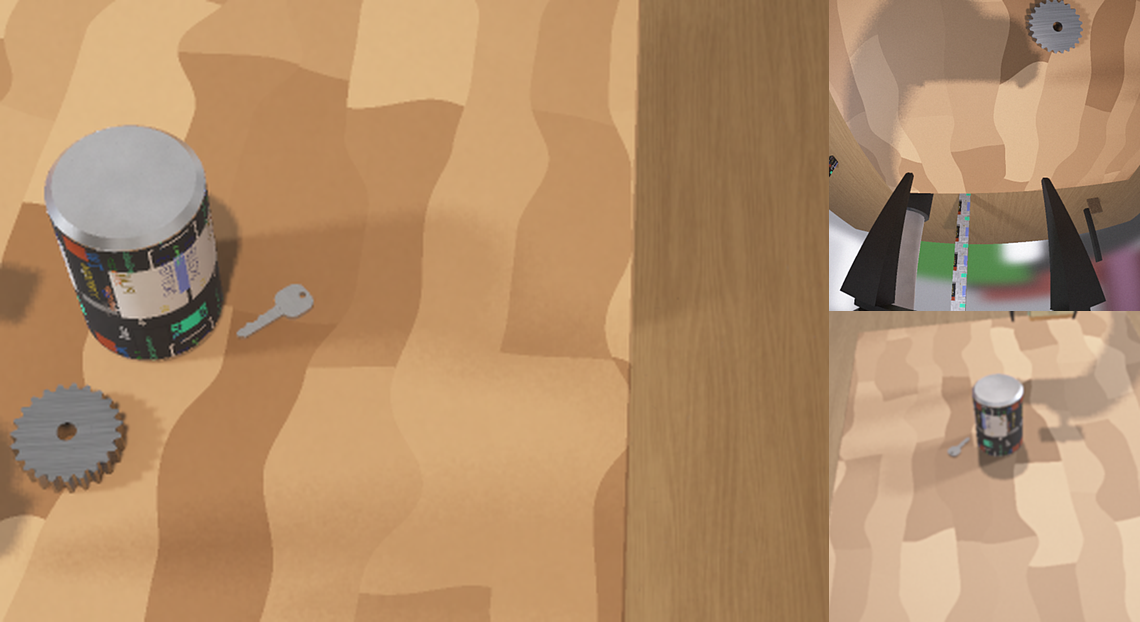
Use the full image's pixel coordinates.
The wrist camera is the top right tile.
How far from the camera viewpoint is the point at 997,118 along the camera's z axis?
0.204 metres

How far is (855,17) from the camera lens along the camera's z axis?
98 millimetres

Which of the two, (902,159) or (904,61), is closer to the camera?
(904,61)

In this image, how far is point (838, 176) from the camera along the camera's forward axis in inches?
75.16

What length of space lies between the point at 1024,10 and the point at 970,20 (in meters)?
0.051

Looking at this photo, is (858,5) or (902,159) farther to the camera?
(902,159)

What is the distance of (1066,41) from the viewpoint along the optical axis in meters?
0.120

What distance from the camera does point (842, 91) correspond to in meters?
0.159

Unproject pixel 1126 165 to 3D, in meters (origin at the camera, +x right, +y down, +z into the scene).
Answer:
(0.303, 0.021, 0.275)

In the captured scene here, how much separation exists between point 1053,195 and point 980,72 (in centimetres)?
13.5

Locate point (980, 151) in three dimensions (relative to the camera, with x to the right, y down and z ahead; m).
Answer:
(-0.005, -0.005, 0.245)

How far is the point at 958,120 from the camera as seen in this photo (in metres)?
0.204

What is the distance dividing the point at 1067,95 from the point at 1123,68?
0.297 ft

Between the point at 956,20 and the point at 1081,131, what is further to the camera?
the point at 1081,131

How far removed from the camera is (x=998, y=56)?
14.9 cm

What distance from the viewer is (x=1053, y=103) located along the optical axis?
18.7 centimetres

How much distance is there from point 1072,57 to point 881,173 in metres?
0.351
